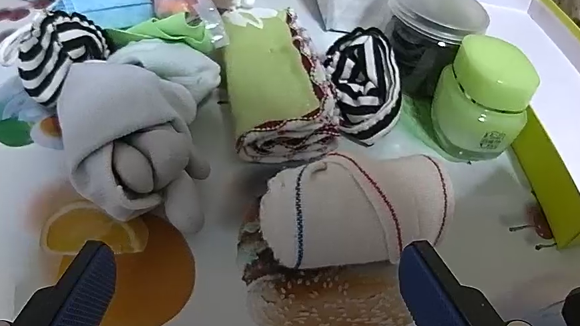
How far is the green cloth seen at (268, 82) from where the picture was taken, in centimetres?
20.9 cm.
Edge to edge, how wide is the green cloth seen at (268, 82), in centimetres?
4.2 cm.
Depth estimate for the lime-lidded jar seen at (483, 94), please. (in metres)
0.190 m.
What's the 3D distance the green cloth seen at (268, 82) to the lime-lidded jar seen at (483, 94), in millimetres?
114 mm.
